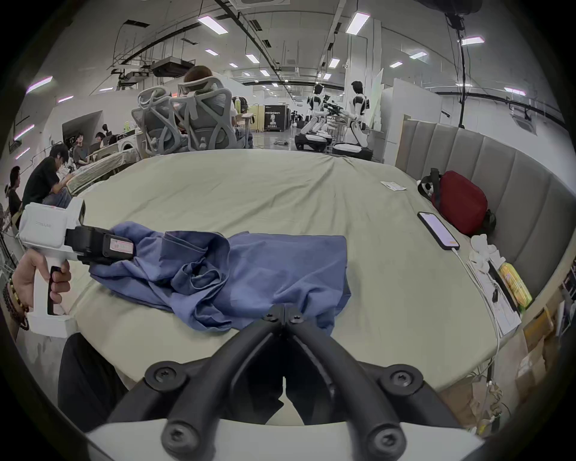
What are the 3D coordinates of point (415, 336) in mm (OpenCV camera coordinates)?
(168, 140, 155)

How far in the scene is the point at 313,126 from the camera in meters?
3.351

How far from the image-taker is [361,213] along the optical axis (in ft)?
1.309

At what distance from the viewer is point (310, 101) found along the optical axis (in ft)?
9.543

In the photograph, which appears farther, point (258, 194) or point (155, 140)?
point (155, 140)

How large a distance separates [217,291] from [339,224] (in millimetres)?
275

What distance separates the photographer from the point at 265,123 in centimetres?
606.4

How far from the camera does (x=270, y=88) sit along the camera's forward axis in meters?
5.469

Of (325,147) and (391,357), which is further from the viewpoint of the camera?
(325,147)

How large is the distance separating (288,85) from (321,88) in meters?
3.898

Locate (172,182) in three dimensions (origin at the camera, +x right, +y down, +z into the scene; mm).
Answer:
(-422, -177, 519)

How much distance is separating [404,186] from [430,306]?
0.605 meters

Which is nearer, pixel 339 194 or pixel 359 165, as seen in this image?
pixel 339 194

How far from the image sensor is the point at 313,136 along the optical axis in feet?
10.878

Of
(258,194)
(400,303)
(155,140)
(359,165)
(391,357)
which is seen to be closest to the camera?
(391,357)

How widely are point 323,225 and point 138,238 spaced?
33.7cm

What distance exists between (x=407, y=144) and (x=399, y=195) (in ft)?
1.827

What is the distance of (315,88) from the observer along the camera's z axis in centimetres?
280.0

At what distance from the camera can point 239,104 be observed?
60.99 inches

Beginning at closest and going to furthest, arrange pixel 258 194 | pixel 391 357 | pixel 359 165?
pixel 391 357 → pixel 258 194 → pixel 359 165

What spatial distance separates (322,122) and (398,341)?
13.274ft

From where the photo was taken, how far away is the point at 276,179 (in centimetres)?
54.7

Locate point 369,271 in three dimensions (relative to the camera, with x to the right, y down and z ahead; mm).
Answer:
(131, 66, 251)
